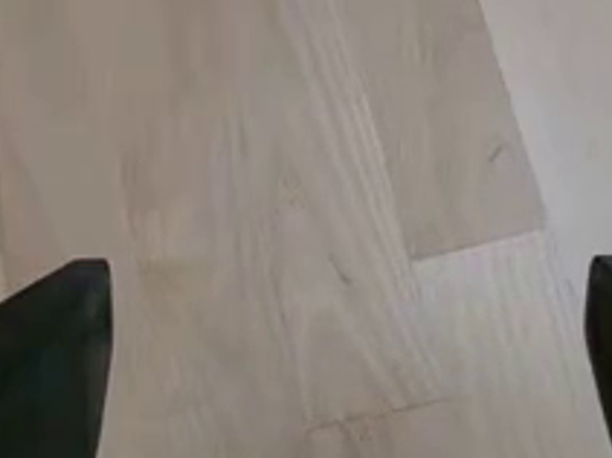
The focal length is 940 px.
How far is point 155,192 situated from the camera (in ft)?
1.098

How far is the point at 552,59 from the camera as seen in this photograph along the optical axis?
329 mm

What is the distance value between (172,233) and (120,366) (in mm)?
49

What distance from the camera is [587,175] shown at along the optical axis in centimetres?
32.2

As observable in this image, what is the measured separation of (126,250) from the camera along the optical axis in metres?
0.333

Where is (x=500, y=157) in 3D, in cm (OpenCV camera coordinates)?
(6.6, -2.5, 32.5)

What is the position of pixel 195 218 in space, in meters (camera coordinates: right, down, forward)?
(-0.040, -0.004, 0.332)

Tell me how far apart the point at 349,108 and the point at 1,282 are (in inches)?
5.51

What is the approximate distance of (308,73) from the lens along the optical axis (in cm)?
33.7

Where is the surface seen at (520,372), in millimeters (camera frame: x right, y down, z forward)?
(69, 46, 314)

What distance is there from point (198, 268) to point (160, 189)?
0.104ft

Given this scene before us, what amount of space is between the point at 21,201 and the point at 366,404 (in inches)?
5.63

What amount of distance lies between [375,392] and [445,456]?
1.15 inches

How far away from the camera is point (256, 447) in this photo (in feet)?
1.041

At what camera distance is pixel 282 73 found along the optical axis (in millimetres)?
338

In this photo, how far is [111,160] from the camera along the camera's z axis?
13.32 inches

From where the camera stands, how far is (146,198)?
1.099 ft
